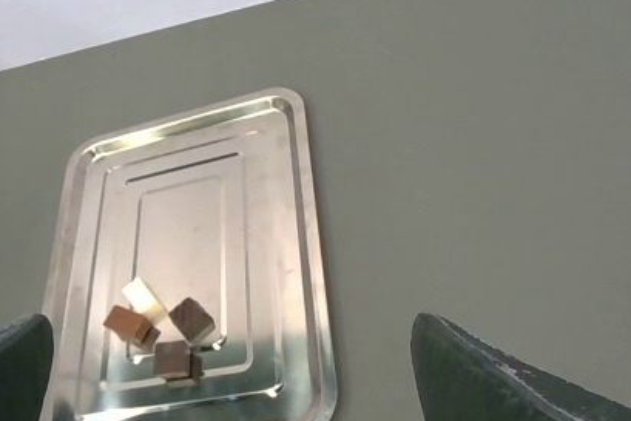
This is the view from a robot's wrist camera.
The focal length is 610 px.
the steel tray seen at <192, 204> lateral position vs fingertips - left by 4.5 cm
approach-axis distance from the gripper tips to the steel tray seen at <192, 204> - 31.5 cm
